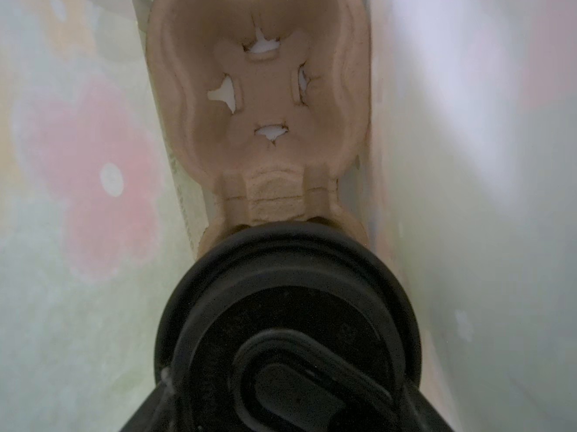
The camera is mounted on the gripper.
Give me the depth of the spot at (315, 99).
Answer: 16.4 cm.
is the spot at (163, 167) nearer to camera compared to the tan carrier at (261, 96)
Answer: Yes.
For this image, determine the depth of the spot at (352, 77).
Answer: 14.7 cm.
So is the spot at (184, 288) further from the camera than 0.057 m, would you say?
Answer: Yes.
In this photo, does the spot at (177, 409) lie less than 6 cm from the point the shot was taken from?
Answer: No.
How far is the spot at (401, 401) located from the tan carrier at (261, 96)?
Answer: 15.2 cm.
